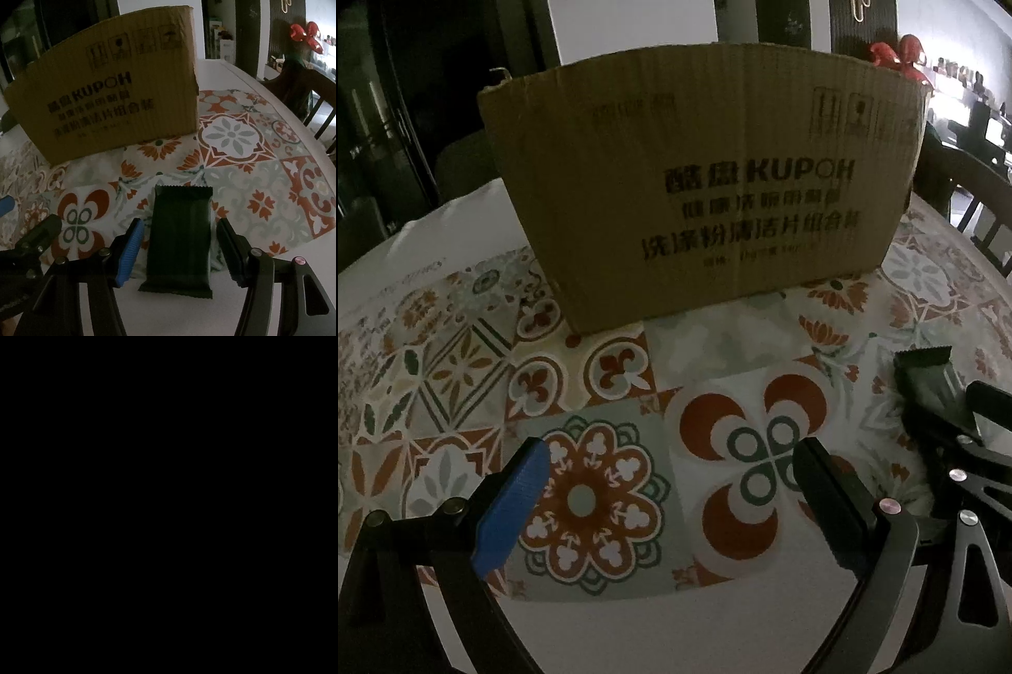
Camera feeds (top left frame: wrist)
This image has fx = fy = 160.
* **depth order the patterned mat located at (243, 168) vs the dark green snack packet located at (180, 240) - farther:** the patterned mat
* **the surface at (209, 197) observed depth:** 13 centimeters
* **depth to the cardboard box located at (116, 103):** 15 centimeters
* **the surface at (253, 124) camera distance:** 20 centimeters
